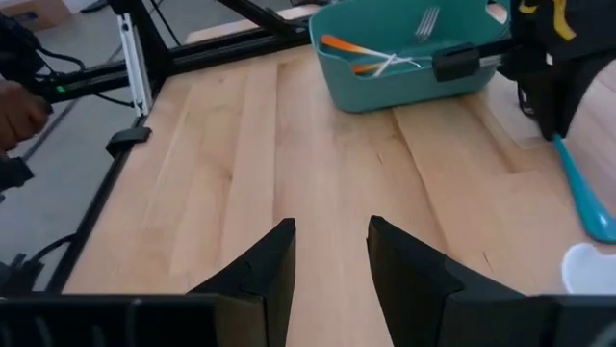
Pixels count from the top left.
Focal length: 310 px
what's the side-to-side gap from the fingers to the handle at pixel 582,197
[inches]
From here, 7.8 inches to the right.

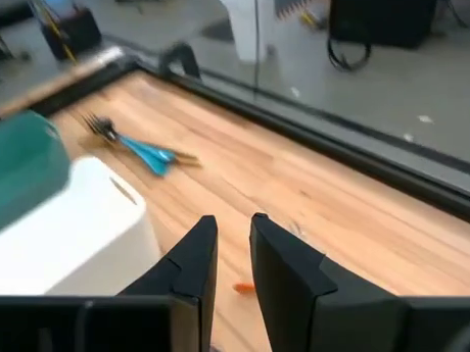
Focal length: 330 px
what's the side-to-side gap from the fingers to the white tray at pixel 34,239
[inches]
From here, 7.9 inches to the left.

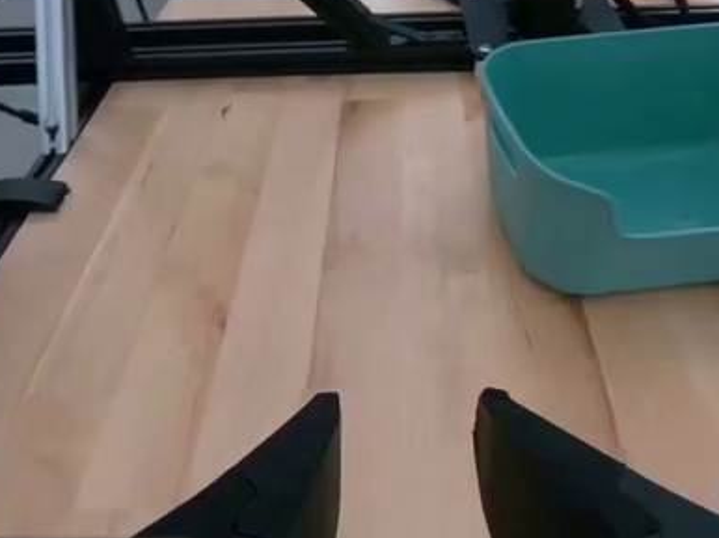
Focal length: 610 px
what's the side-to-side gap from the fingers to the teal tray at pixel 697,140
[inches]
From here, 8.2 inches to the right.

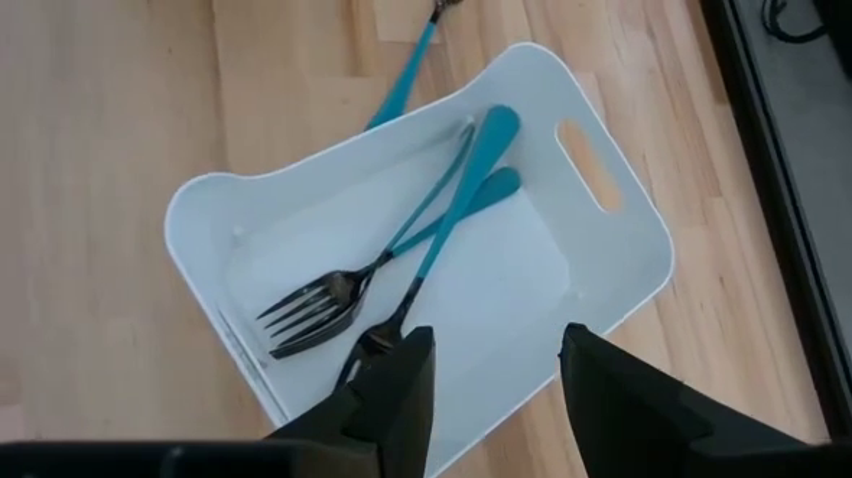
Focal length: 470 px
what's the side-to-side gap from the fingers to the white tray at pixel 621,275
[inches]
From here, 3.0 inches to the right.

